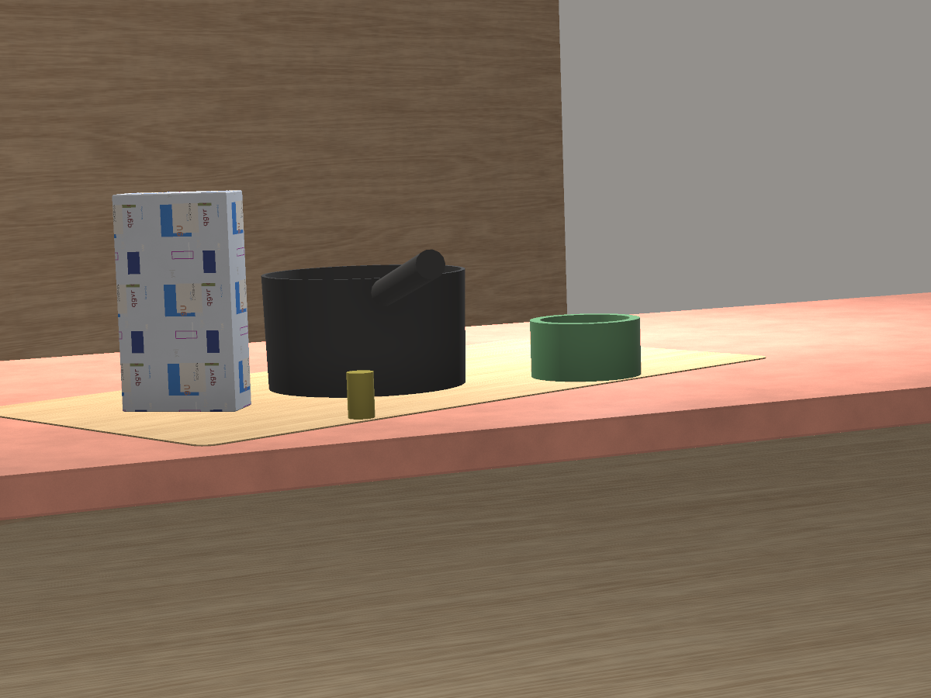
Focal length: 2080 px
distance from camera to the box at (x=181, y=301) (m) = 1.60
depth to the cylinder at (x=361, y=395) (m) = 1.53
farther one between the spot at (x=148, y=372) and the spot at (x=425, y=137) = spot at (x=425, y=137)
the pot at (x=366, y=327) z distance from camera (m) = 1.66
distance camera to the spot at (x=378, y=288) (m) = 1.62
